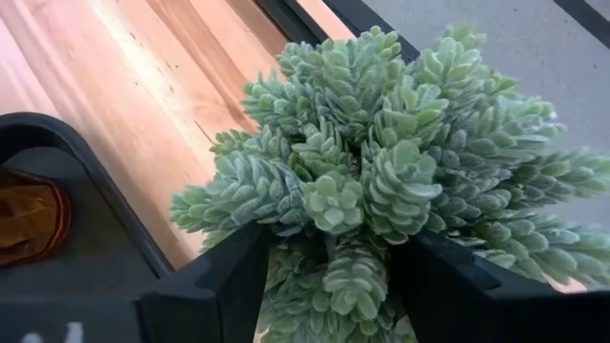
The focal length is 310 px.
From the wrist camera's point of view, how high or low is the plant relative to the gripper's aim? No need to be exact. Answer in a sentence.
Moving 3cm up aligns it.
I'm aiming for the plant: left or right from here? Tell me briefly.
Confirmed: right.
